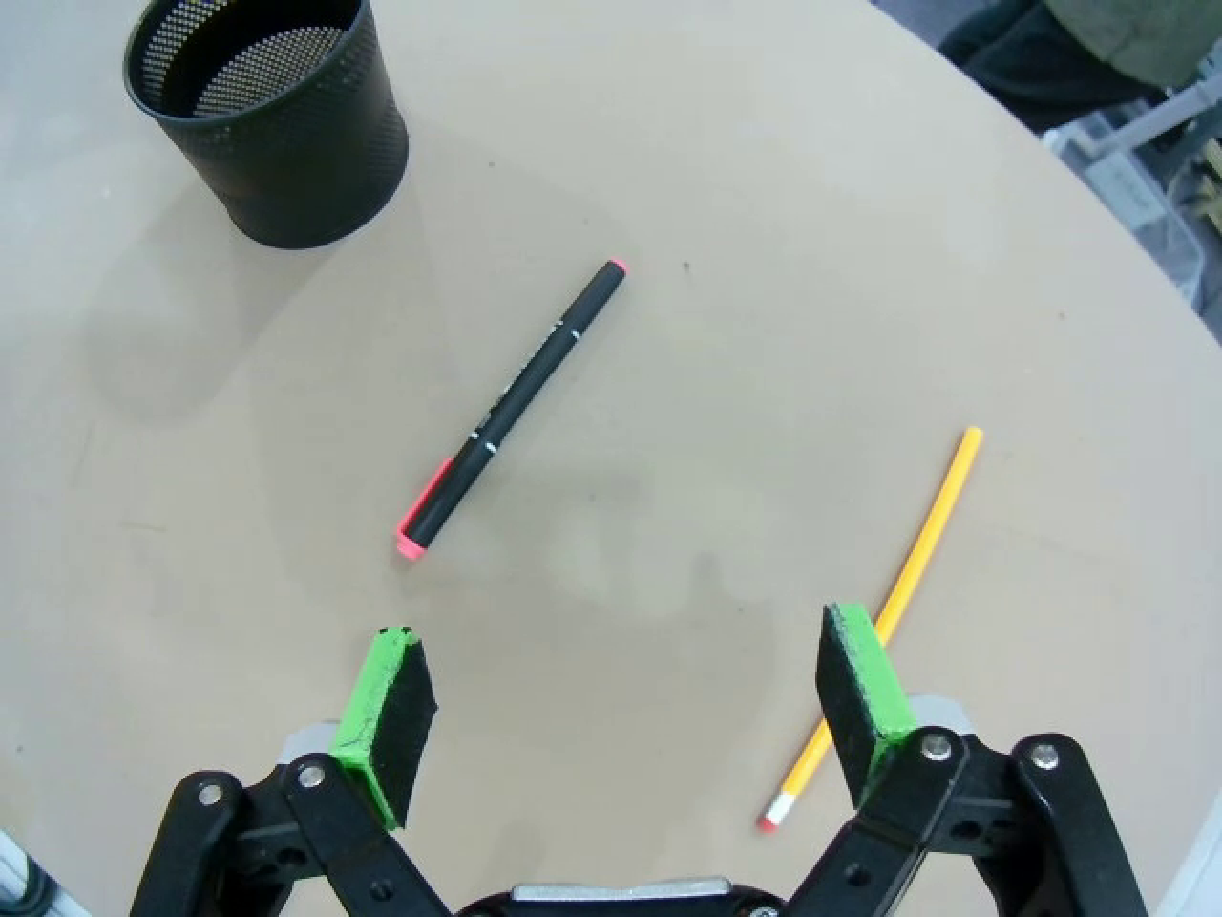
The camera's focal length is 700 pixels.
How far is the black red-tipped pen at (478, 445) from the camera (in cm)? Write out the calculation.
True size: about 13.0 cm
Endpoints: (401, 552), (614, 261)
Size in the image = sqrt((614 - 401)^2 + (552 - 261)^2) = 361 px
Distance from the camera = focal length * true size / size in the image = 700 * 13.0 / 361 = 25.2 cm
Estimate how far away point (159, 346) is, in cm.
23.0
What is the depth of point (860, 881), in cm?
6.8
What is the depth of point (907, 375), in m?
0.271
